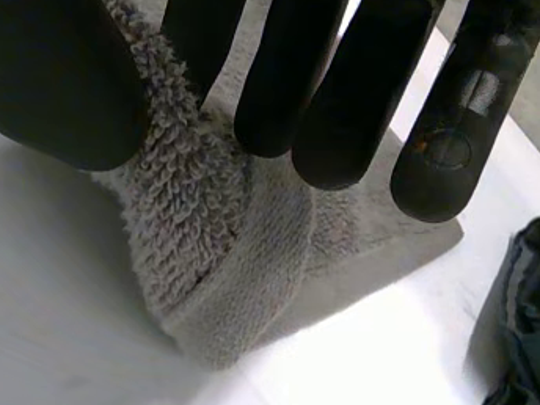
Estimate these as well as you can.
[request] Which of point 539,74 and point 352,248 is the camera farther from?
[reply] Point 539,74.
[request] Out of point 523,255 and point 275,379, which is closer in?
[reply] Point 275,379.
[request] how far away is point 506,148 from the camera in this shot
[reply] 56.1 centimeters.
